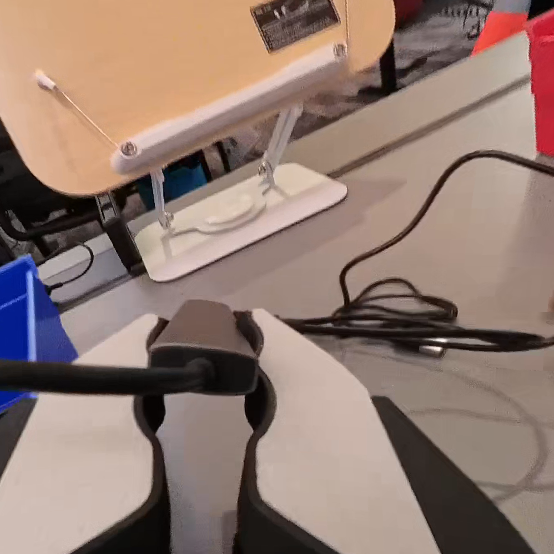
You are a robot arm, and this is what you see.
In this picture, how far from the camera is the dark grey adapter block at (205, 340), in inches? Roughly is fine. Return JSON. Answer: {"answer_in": 3}
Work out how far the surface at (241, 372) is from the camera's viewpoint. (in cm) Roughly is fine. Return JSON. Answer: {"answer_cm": 8}
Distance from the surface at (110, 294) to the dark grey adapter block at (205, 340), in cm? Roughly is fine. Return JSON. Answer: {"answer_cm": 41}
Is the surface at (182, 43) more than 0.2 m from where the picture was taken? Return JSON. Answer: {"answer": true}
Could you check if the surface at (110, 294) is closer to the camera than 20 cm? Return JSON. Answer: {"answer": false}
